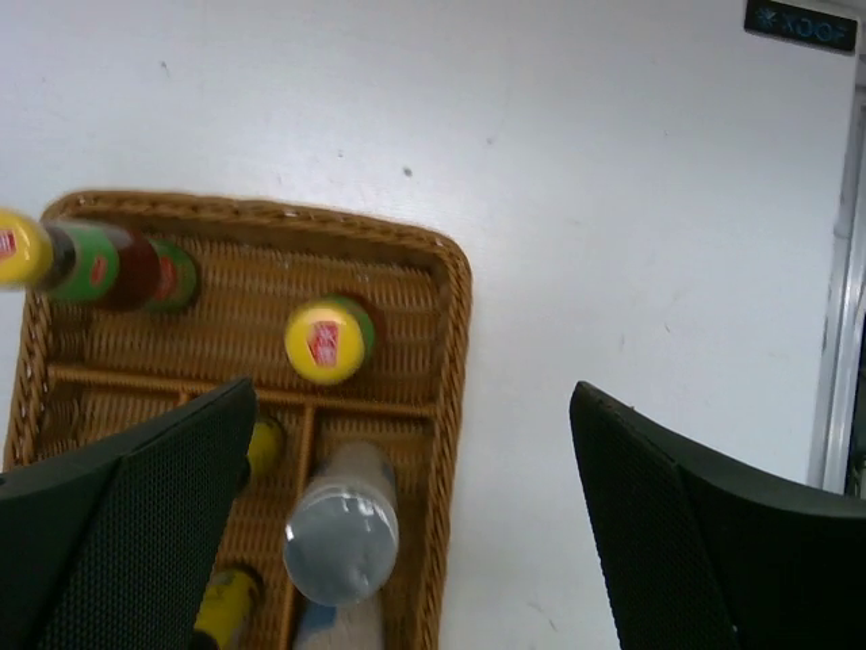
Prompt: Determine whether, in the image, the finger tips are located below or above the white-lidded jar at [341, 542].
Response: Above

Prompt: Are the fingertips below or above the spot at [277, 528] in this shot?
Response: Above

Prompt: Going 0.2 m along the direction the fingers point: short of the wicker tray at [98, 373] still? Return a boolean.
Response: False

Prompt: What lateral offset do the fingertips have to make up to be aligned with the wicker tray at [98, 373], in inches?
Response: 9 in to the left

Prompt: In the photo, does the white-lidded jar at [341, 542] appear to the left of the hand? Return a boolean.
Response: True

